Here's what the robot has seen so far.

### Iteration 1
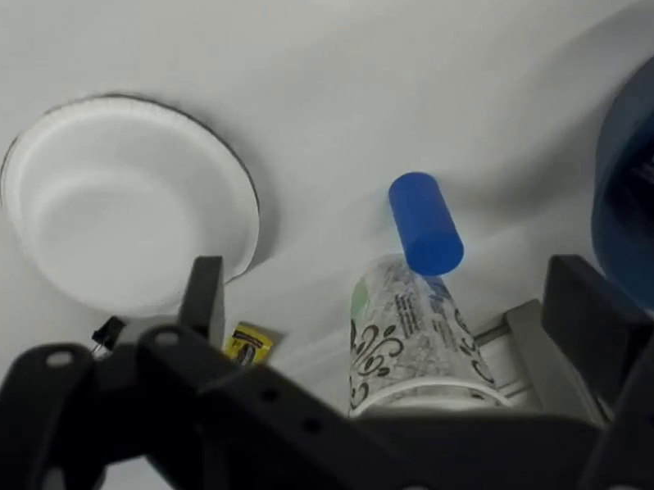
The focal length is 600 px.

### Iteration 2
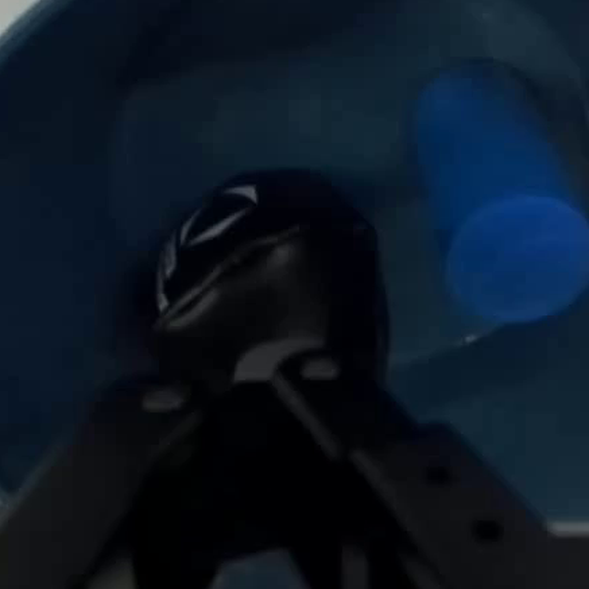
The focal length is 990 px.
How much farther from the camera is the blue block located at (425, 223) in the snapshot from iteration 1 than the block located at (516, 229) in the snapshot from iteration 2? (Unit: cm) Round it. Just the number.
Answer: 12
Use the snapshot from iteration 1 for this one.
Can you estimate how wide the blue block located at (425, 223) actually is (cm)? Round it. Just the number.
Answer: 3
